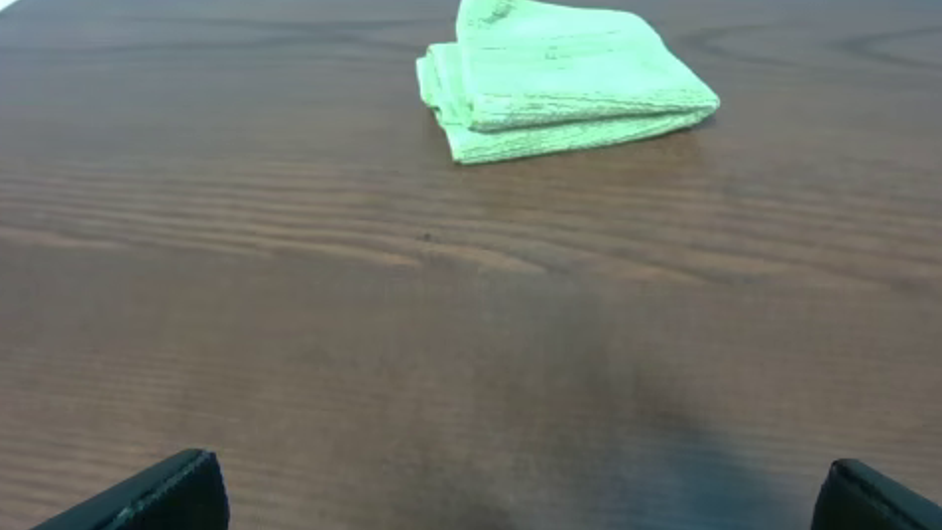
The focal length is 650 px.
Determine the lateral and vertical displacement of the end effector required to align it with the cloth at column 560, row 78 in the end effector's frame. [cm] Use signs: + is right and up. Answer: (+2.6, +0.3)
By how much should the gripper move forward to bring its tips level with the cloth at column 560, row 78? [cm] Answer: 31.3
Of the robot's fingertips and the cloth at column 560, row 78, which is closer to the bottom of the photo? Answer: the robot's fingertips
